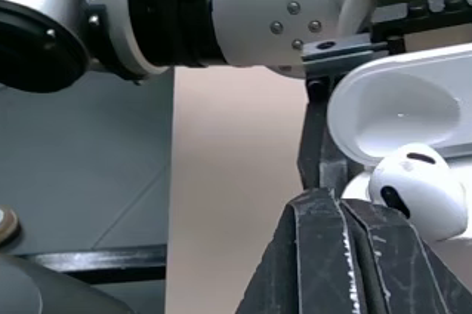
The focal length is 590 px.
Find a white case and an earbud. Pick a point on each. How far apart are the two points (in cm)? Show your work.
White case: pixel (459, 99), depth ≈ 12.0 cm
Earbud: pixel (413, 181), depth ≈ 11.0 cm
Gap across the image ≈ 2.0 cm
Depth gap = 12.0 - 11.0 = 1.0 cm
Straight-line distance = sqrt(gap across the image^2 + depth gap^2) = sqrt(2.0^2 + 1.0^2) = 2.2 cm
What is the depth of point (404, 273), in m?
0.07
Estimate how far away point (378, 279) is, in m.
0.07
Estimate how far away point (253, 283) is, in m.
0.07
